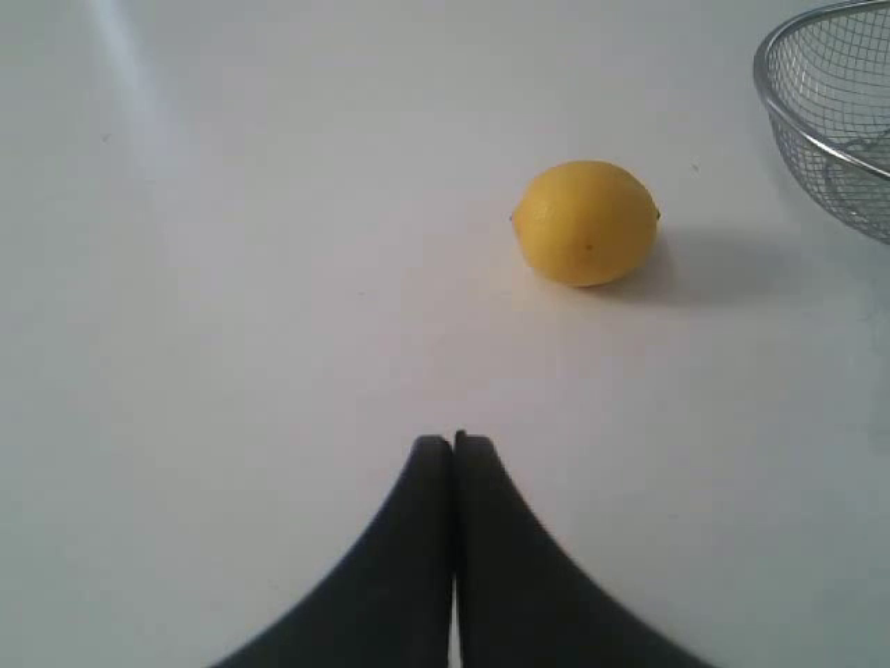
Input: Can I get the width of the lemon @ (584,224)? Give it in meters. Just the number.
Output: 0.060
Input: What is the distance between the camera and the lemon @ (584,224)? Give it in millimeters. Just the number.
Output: 281
